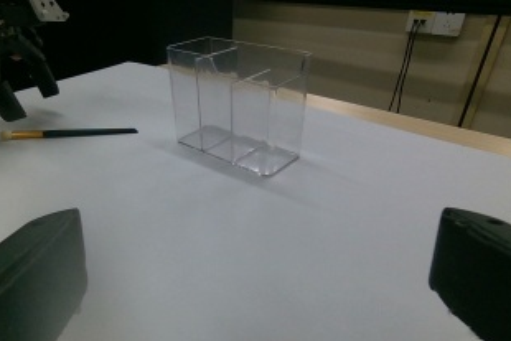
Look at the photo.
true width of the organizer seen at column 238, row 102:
133 millimeters
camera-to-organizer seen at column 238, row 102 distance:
309 millimeters
